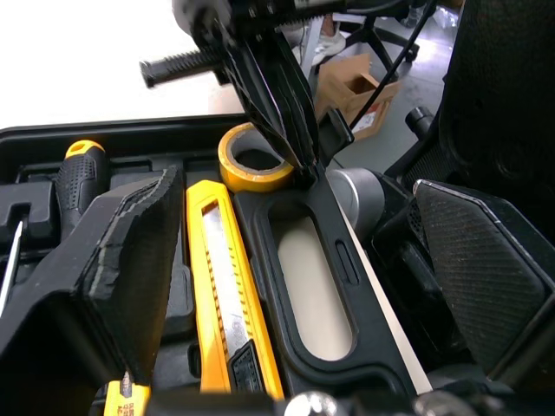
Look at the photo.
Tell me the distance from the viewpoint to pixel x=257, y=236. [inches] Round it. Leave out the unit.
7

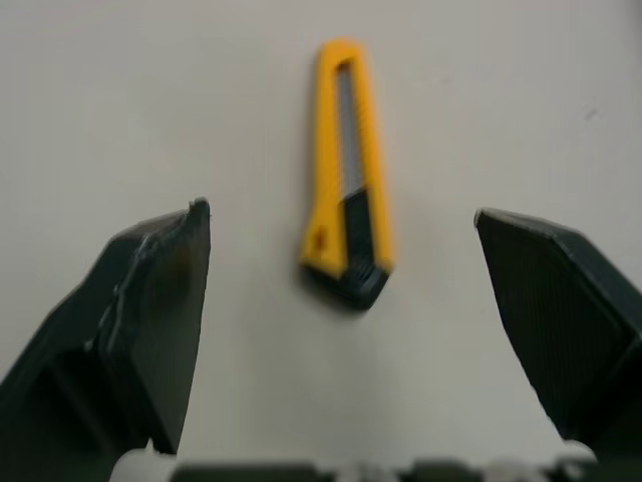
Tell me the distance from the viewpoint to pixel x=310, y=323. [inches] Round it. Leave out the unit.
5

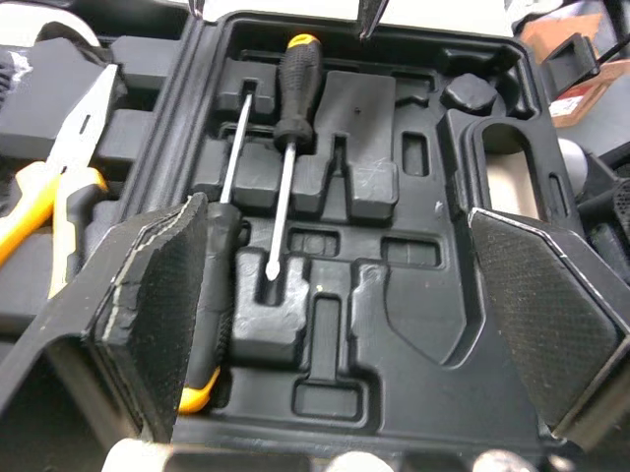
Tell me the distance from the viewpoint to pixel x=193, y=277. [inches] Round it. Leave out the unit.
3

